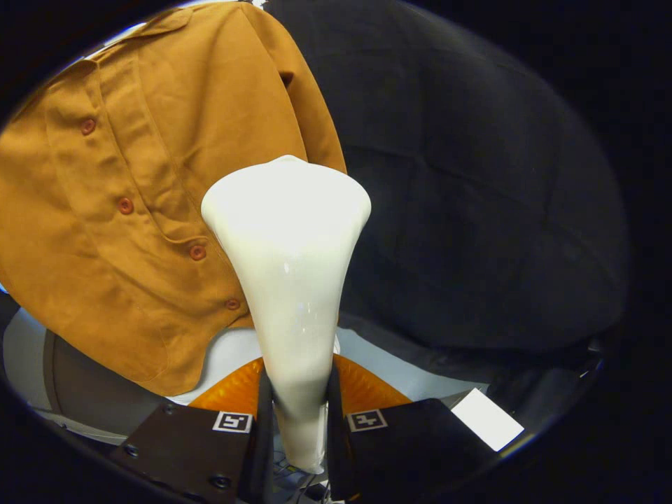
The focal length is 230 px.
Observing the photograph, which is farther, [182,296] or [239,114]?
[182,296]

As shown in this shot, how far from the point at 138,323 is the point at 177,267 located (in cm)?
8.6

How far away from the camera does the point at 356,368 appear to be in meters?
0.114

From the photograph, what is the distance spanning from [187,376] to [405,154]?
64.2cm

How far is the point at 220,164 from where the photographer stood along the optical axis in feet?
0.530

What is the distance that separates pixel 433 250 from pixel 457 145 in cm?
32.8

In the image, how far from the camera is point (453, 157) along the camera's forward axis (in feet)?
1.379

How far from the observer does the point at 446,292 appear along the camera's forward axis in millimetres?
639

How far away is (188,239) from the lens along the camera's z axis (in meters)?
0.167

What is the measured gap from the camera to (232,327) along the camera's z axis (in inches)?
9.07

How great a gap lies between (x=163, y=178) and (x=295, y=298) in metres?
0.151

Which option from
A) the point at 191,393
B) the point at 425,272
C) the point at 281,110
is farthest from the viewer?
the point at 425,272

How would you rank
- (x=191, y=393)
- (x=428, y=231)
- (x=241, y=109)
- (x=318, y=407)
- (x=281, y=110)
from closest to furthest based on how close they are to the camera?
1. (x=318, y=407)
2. (x=241, y=109)
3. (x=281, y=110)
4. (x=191, y=393)
5. (x=428, y=231)

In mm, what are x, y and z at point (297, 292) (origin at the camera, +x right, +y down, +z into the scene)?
(-18, 22, 104)

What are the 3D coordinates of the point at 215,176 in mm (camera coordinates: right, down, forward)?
(-97, -74, 163)

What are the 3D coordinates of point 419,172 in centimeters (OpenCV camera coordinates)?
(20.9, -21.9, 50.2)

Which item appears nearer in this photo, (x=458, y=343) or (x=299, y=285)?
(x=299, y=285)

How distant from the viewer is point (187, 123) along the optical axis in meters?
0.126

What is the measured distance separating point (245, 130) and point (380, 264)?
2.216 ft

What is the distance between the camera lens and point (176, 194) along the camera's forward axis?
0.147 meters

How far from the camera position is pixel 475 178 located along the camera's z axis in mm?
416

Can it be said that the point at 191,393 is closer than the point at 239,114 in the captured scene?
No

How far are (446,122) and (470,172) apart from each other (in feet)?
0.441
